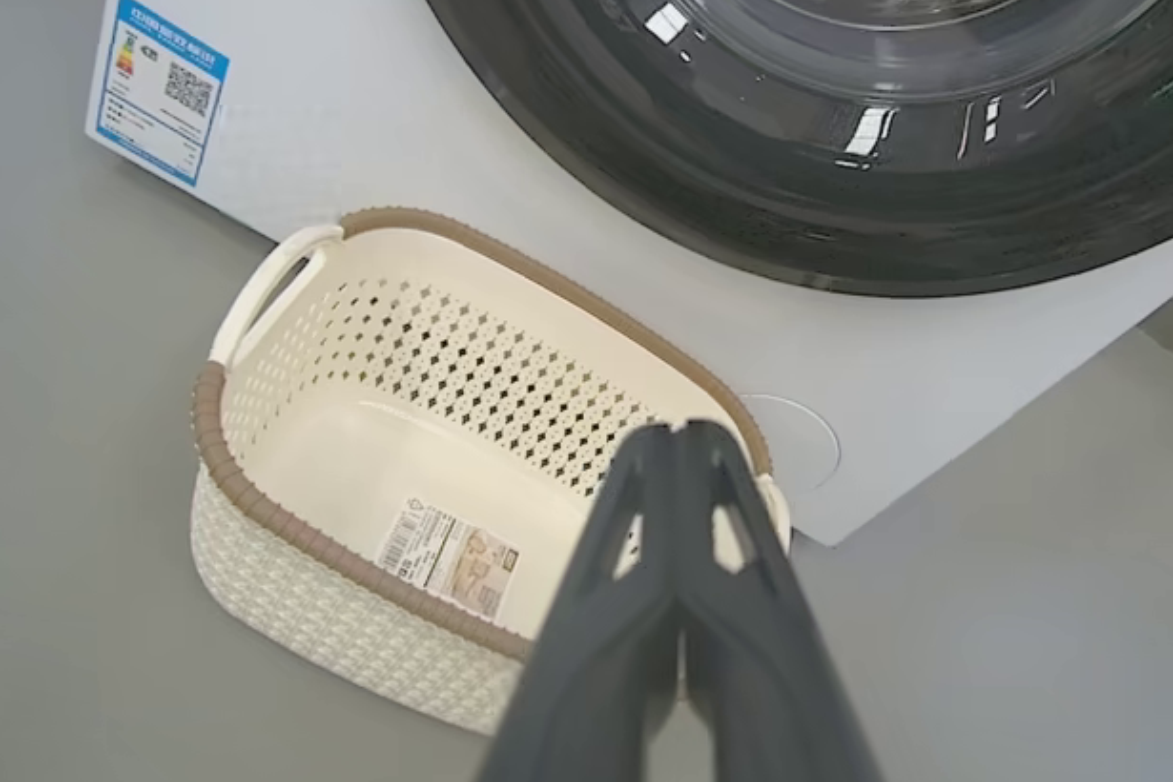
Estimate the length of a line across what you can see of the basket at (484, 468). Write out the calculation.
Real size ≈ 23.4 cm
Endpoints: (361, 685), (586, 291)
Size in the image = sqrt((586 - 361)^2 + (685 - 291)^2) = 454 px
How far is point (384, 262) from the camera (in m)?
0.511
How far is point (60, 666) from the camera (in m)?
0.398
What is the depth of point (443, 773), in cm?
45.4
